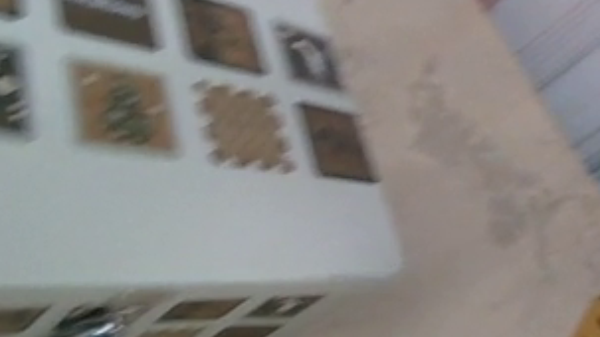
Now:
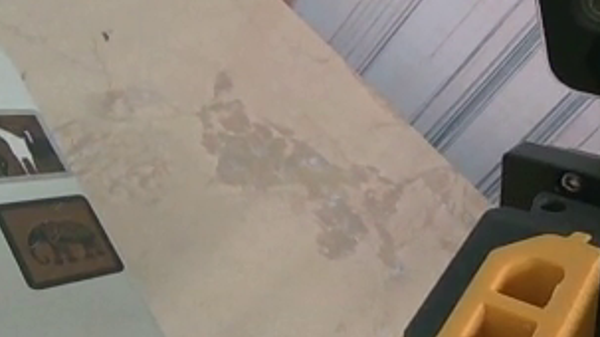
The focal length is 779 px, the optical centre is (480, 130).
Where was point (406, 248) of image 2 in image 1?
[556, 256]
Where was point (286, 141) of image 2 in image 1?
[472, 132]
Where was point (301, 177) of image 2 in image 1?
[480, 165]
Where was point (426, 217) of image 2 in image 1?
[576, 234]
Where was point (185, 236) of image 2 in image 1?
[386, 185]
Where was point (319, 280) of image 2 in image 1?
[483, 259]
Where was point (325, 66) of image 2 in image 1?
[510, 76]
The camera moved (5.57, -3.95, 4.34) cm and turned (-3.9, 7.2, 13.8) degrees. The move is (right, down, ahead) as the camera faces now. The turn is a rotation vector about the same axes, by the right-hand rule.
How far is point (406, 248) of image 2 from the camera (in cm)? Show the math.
Match in image 1: (556, 256)
Lens distortion: small
Without the rotation = (556, 256) rotated by (3.9, -7.2, -13.8) degrees = (480, 192)
Parallax in x = 480 − 406 = 74 px
Pixels from centre = 480 − 480 = 0 px
Depth = (focal length × move right − pixels from centre × move ahead) / parallax = (779 × 5.57 − 0 × 4.34) / 74 = (4339.03 − 0) / 74 = 4339.03 / 74 = 58.6 cm
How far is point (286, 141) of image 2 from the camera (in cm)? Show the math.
Match in image 1: (472, 132)
Lens distortion: small
Without the rotation = (472, 132) rotated by (3.9, -7.2, -13.8) degrees = (369, 93)
Parallax in x = 369 − 286 = 83 px
Pixels from centre = 369 − 480 = -111 px
Depth = (focal length × move right − pixels from centre × move ahead) / parallax = (779 × 5.57 − (-111) × 4.34) / 83 = (4339.03 − (-481.74)) / 83 = 4820.77 / 83 = 58.1 cm
